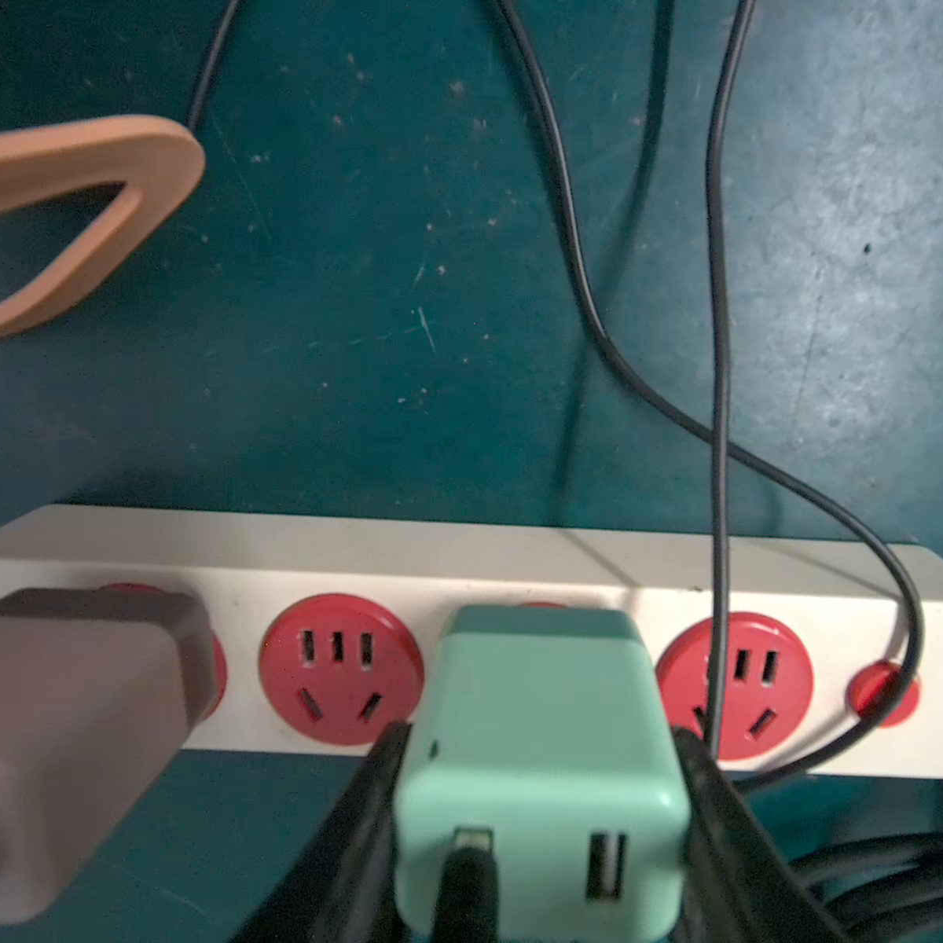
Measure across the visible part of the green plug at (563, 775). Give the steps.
Real size ≈ 3.8 cm
Opposite edges: (400, 769), (684, 780)
Apparent size = √((684 - 400)² + (780 - 769)²) = 284 px
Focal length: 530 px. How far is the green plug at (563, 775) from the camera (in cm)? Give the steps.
Distance from the camera = focal length · real size / apparent size = 530 · 3.8 / 284 = 7.1 cm
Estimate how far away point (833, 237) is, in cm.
11.6
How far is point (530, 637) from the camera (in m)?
0.096
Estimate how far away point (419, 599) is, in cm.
10.9
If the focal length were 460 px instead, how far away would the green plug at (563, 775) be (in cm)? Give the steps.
Distance from the camera = focal length · real size / apparent size = 460 · 3.8 / 284 = 6.2 cm
